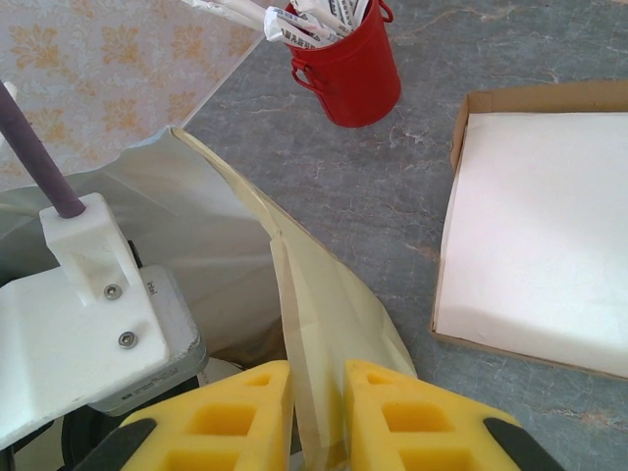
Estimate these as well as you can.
Q1. If you read the photo like a line of Hebrew text, does the cardboard box @ <579, 97> come before or after the middle?
A1. before

Q2. Going by the picture, should the cardboard box @ <579, 97> be shifted right or left to make it less off-centre?
A2. left

